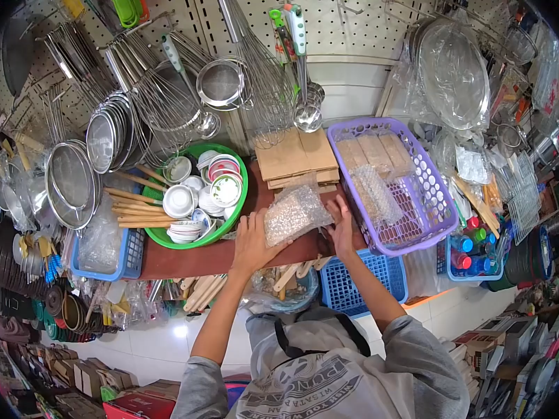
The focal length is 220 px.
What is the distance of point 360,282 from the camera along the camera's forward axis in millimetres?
457

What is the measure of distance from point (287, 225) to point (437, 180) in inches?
19.84

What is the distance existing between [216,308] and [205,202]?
1.009 ft

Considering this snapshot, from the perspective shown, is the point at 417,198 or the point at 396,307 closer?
the point at 396,307

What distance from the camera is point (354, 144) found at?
0.655m

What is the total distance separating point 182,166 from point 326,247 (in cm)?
51.3

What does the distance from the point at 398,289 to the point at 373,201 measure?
2.160ft

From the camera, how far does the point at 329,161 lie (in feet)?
1.886

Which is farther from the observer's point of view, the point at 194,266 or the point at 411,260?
the point at 411,260

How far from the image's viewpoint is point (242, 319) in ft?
4.261

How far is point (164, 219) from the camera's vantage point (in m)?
0.557

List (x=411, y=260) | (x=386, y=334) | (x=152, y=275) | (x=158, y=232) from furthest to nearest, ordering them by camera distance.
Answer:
(x=411, y=260), (x=152, y=275), (x=158, y=232), (x=386, y=334)

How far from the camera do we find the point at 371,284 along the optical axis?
445 millimetres

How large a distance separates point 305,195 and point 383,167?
0.321 meters

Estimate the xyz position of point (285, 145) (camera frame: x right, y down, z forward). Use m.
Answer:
(0.018, -0.180, 0.588)

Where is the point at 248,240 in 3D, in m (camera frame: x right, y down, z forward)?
(-0.069, 0.069, 0.469)

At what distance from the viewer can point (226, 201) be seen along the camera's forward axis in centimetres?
56.2

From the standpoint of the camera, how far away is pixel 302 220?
1.548 ft

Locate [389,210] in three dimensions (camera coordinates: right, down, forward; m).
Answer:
(0.305, 0.002, 0.543)

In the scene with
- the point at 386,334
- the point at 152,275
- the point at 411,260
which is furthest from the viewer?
the point at 411,260

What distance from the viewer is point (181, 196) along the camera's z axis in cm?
53.2

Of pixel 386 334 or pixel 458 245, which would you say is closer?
pixel 386 334

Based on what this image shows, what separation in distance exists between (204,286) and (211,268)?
0.372 m
